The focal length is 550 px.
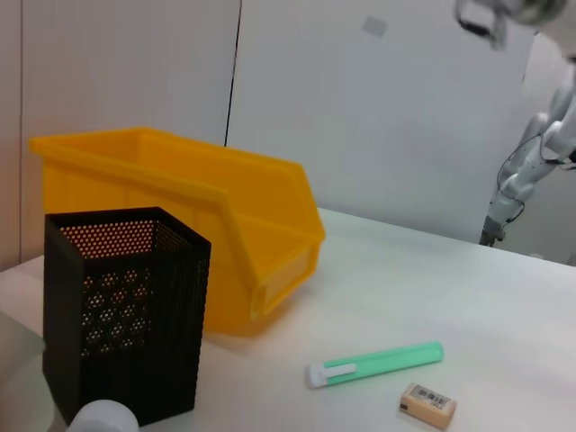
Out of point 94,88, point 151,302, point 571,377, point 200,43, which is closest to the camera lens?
point 151,302

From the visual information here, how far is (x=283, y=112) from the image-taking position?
2.640ft

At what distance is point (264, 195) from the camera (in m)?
0.51

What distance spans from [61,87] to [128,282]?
0.29 m

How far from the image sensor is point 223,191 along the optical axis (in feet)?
1.24

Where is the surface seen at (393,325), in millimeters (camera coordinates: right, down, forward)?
(98, 94, 484)

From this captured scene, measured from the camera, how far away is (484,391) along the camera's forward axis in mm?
404

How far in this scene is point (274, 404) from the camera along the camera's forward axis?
0.35 meters

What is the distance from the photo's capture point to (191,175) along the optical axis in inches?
20.92

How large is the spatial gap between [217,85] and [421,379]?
519 mm

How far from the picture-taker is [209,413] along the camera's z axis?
0.34 meters

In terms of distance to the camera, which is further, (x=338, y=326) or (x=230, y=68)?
(x=230, y=68)

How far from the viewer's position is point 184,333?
31.3 cm

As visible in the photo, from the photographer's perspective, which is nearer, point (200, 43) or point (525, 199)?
point (200, 43)

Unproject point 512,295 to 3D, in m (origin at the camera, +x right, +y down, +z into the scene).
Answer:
(0.244, 0.082, 0.587)

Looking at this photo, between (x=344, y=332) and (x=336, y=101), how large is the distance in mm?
416

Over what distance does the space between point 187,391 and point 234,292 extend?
0.286ft

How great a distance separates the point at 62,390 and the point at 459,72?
617 mm

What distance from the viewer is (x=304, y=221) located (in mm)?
498

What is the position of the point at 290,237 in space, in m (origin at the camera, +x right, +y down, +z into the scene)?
(0.007, 0.017, 0.500)

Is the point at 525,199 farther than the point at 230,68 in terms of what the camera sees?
Yes

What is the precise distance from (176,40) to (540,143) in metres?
1.43

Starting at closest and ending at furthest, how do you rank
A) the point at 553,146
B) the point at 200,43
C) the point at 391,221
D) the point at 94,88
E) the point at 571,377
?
1. the point at 571,377
2. the point at 94,88
3. the point at 200,43
4. the point at 391,221
5. the point at 553,146
